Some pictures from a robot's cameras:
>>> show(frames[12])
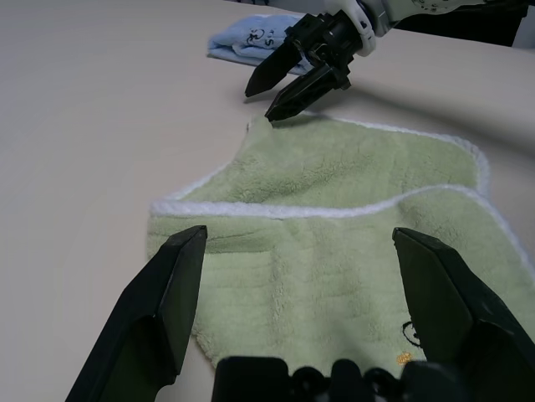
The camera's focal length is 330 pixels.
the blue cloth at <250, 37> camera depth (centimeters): 43
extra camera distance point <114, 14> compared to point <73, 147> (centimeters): 29
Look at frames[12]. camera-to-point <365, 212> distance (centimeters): 22
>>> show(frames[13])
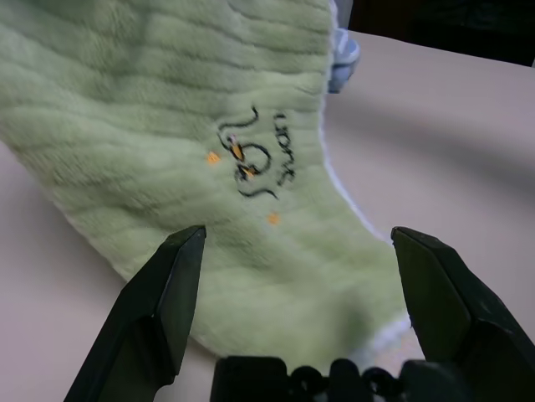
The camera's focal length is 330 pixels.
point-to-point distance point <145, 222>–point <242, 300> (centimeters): 6
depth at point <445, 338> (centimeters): 9
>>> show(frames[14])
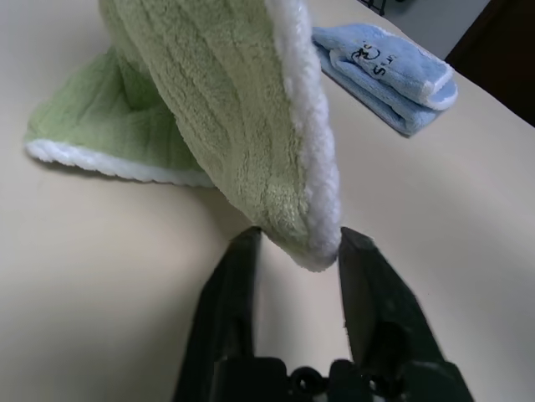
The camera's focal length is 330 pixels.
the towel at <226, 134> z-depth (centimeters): 12
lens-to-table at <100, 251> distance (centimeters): 14
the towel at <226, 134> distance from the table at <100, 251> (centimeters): 8
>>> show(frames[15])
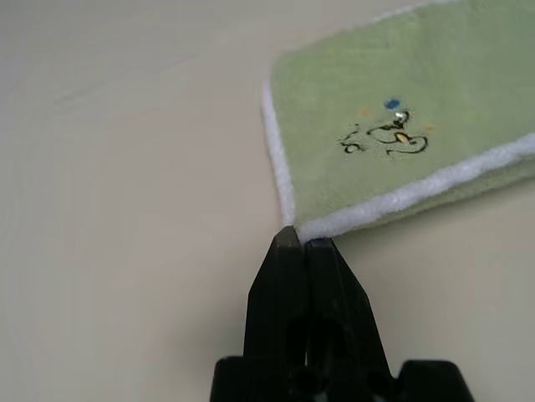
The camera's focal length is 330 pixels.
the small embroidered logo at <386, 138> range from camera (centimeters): 16
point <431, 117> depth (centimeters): 16
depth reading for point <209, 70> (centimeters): 29
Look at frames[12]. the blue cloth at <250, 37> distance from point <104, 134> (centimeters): 26
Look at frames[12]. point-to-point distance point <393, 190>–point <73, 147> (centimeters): 25
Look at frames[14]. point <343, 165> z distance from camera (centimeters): 26
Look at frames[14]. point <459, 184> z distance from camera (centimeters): 31
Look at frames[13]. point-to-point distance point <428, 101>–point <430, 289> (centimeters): 35
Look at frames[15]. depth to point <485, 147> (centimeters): 15
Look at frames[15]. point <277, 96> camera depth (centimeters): 20
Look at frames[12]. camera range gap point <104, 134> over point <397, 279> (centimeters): 9
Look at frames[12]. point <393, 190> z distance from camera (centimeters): 24
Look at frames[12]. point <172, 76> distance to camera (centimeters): 37
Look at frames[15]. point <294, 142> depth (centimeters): 18
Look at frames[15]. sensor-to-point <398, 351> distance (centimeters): 14
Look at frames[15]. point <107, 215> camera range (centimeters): 22
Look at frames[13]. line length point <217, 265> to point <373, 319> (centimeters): 8
